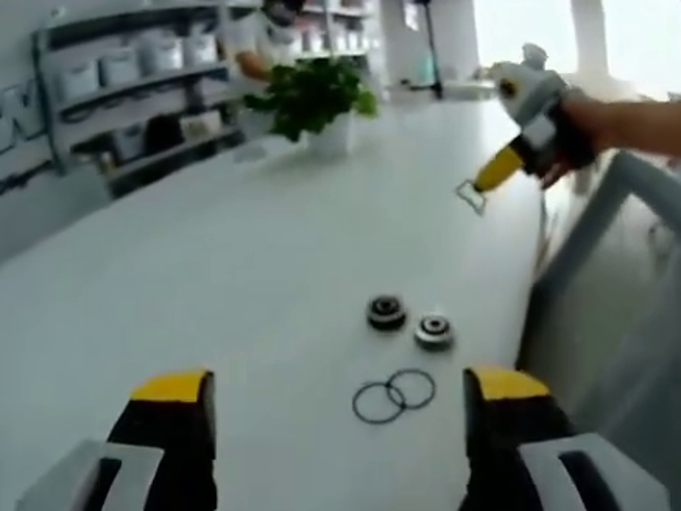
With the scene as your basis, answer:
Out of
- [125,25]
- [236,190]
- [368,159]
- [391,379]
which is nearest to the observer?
[391,379]

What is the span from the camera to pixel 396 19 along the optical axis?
14.049ft

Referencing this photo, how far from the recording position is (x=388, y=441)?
0.23m

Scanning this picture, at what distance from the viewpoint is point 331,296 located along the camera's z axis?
16.04 inches

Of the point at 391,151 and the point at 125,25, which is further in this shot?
the point at 125,25

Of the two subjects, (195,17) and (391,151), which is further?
(195,17)

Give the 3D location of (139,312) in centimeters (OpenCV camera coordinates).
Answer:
(-28.9, 9.0, 41.3)

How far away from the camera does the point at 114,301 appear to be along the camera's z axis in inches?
17.27

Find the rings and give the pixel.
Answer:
[391, 394]

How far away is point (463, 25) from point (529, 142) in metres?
5.47

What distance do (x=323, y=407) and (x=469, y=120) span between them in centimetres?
130.4

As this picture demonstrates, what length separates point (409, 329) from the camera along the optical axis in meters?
0.34

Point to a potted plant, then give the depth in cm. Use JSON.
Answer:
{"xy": [307, 102], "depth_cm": 83.4}

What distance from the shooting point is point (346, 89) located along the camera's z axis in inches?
32.36

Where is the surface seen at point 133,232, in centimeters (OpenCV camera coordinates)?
(-48.9, -4.1, 67.3)

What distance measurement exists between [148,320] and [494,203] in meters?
0.60

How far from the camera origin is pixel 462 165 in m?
0.76

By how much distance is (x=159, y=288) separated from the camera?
0.46 m

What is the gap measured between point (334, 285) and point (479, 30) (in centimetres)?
543.3
